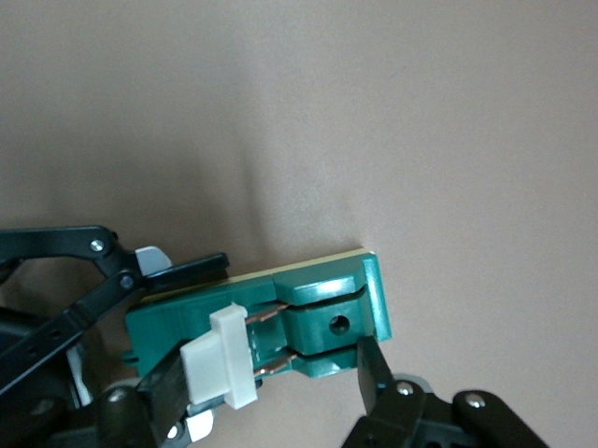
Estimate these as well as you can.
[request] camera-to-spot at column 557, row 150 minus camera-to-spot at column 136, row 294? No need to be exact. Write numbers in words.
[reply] three centimetres
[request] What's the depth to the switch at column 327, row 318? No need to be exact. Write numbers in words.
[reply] fifteen centimetres
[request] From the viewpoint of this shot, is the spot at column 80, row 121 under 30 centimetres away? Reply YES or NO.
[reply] YES
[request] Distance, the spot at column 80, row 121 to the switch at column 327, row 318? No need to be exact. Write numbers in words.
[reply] fifteen centimetres
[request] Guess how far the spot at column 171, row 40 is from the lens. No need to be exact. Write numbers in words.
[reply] eighteen centimetres
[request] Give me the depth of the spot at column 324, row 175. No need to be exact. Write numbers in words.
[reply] twenty centimetres
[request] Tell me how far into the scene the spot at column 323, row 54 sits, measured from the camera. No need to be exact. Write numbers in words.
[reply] nineteen centimetres
